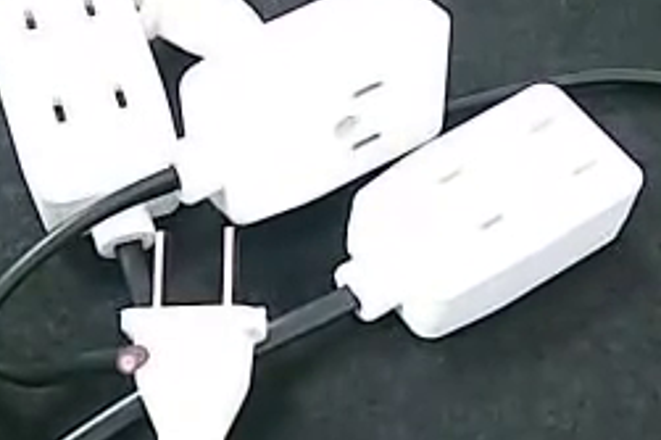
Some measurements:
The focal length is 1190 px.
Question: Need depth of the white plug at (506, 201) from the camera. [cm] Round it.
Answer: 21 cm

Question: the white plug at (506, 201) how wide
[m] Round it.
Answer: 0.03 m

